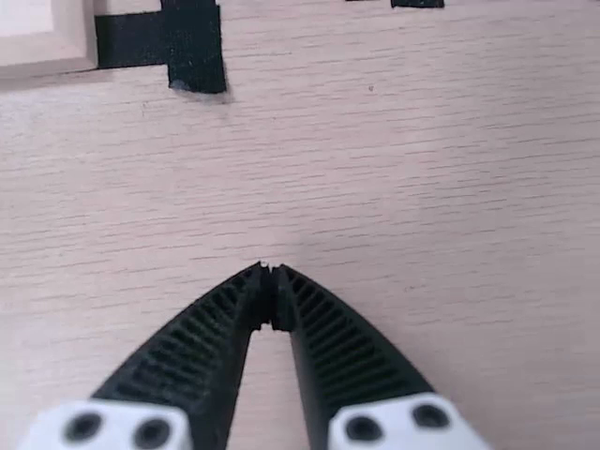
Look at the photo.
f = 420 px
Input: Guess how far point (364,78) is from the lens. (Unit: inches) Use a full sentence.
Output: The distance from the camera to point (364,78) is 5.6 in.
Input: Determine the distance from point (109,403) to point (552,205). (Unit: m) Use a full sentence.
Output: Point (552,205) lies at a distance from point (109,403) of about 0.141 m.
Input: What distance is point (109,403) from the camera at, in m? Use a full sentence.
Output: Point (109,403) sits 0.079 m from the camera.
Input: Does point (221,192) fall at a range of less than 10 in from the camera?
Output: yes
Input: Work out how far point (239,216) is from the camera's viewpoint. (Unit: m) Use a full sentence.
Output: The z-distance from the camera to point (239,216) is 0.141 m.
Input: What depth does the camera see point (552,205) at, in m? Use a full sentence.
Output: Point (552,205) is at a depth of 0.142 m.
